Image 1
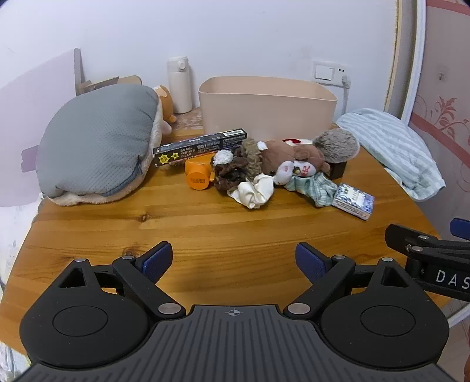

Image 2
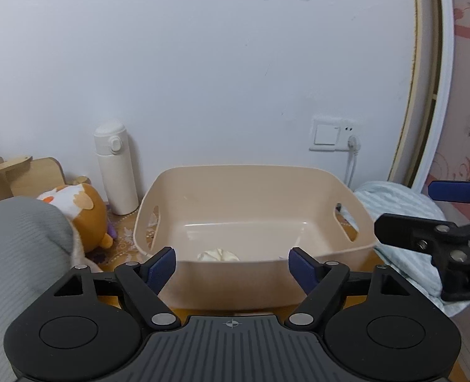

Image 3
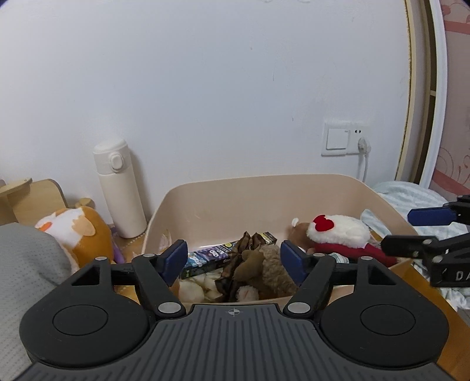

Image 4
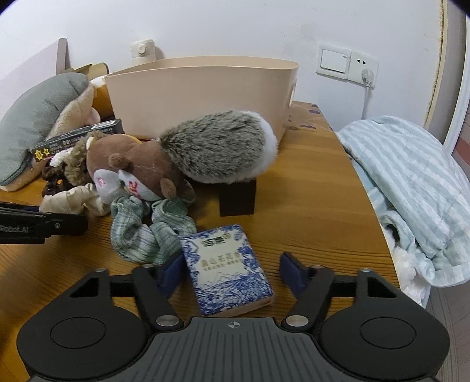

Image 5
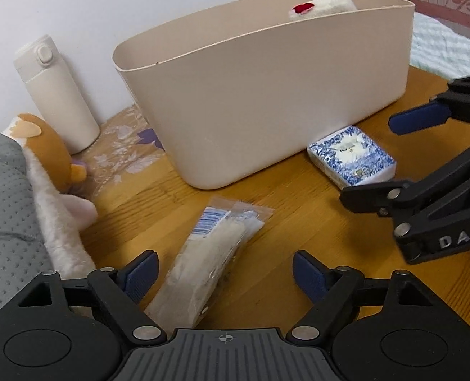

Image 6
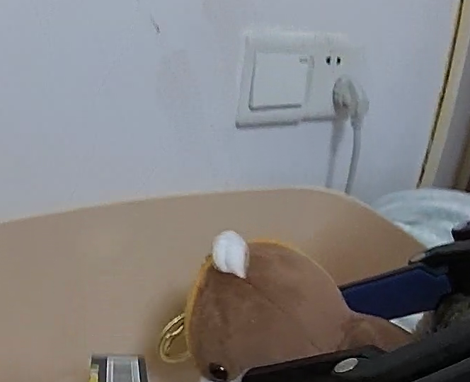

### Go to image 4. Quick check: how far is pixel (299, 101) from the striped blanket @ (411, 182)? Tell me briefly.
The distance is about 37.3 centimeters.

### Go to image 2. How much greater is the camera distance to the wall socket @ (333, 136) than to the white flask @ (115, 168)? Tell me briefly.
Depth difference is 17.4 centimeters.

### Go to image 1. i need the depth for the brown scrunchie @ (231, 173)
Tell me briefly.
The brown scrunchie @ (231, 173) sits about 30.7 centimeters away.

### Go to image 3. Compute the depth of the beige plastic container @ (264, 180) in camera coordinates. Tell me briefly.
32.7 centimeters, roughly.

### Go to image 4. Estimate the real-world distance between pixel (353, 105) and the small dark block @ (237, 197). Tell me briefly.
approx 52.0 centimeters

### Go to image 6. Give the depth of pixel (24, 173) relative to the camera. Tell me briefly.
About 36.0 centimeters.

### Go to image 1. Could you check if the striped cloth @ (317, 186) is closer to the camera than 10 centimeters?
No

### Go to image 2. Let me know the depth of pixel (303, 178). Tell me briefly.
About 40.3 centimeters.

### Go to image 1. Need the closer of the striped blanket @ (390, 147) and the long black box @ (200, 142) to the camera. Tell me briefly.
The closer one is the long black box.

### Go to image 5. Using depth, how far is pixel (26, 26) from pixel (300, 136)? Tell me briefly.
My estimate is 40.4 centimeters.

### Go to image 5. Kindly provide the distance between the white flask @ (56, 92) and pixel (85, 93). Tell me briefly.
~8.7 centimeters

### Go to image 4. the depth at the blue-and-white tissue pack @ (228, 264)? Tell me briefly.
It's 14.1 centimeters away.

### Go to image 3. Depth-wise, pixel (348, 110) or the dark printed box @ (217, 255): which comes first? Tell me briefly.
The dark printed box @ (217, 255), by the look of it.

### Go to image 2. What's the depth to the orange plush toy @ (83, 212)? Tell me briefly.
Depth: 30.6 centimeters.

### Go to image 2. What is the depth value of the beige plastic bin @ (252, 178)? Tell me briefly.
40.0 centimeters or so.

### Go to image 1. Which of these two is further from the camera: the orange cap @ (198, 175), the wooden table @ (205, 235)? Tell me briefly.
Probably the orange cap.

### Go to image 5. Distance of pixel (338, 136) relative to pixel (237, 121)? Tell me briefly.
It comes to 9.4 centimeters.

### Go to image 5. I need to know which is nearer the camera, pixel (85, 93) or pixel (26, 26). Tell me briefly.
The nearer one is pixel (26, 26).

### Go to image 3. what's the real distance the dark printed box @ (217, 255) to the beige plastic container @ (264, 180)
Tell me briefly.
Looks like 12.9 centimeters.

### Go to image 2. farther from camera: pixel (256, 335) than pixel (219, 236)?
No

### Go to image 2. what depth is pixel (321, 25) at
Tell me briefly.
Approximately 40.8 centimeters.

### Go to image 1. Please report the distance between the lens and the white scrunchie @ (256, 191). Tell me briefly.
I'd estimate 28.7 centimeters.

